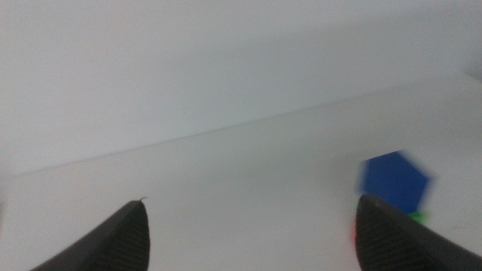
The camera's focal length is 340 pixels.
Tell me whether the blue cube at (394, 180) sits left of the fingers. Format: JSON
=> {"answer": false}
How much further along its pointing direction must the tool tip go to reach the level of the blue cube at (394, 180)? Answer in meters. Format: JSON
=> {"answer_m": 0.233}
